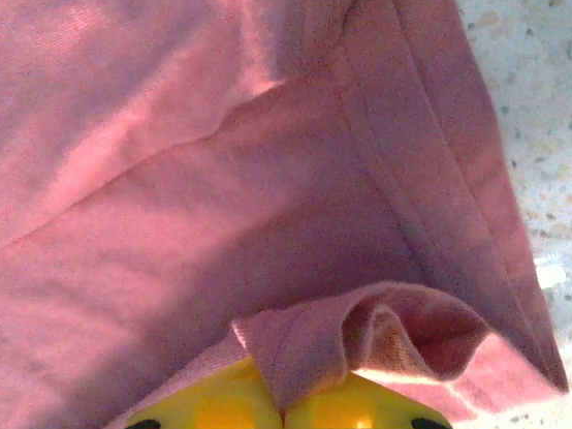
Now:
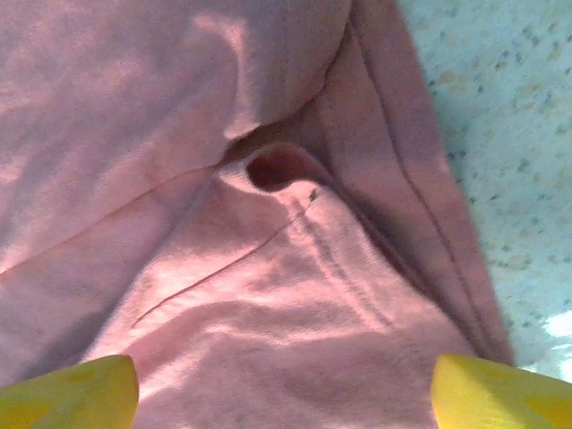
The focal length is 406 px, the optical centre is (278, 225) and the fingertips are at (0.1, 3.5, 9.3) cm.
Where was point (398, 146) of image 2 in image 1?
[435, 105]
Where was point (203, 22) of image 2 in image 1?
out of view
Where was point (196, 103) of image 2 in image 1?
[183, 61]
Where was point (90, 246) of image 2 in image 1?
[56, 240]
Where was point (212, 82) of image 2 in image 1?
[203, 32]
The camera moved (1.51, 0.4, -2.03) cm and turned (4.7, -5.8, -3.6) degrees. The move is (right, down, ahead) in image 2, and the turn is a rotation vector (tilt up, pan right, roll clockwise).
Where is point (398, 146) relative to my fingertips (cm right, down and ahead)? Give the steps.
Same point in image 1: (435, 105)
Lens distortion: small
With the camera's turn undone = (435, 105) rotated by (-4.7, 5.8, 3.6) degrees = (487, 147)
Parallax in x = 487 - 398 = 89 px
Pixels from centre = 487 - 278 = 209 px
Depth = (focal length * move right - pixels from centre * move ahead) / parallax = (406 * 1.51 - 209 * (-2.03)) / 89 = (613.06 - (-424.27)) / 89 = 1037.33 / 89 = 11.7 cm
Right of the camera = (x - centre x) * depth / focal length = (398 - 278) * 11.7 / 406 = 3.5 cm
Down from the camera = (y - centre y) * depth / focal length = (146 - 225) * 11.7 / 406 = -2.3 cm
From the fingertips = (right, down, depth) - fingertips = (3.5, -2.3, 11.7) - (0.1, 3.5, 9.3) = (3.4, -5.8, 2.4) cm
Between the fingers? no
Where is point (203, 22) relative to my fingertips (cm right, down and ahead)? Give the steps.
Same point in image 1: out of view, so can't triangulate
Depth: about 12.3 cm
Right of the camera = (x - centre x) * depth / focal length = (203 - 278) * 12.3 / 406 = -2.3 cm
Down from the camera = (y - centre y) * depth / focal length = (22 - 225) * 12.3 / 406 = -6.2 cm
From the fingertips = (right, down, depth) - fingertips = (-2.3, -6.2, 12.3) - (0.1, 3.5, 9.3) = (-2.4, -9.7, 3.0) cm
Between the fingers? no
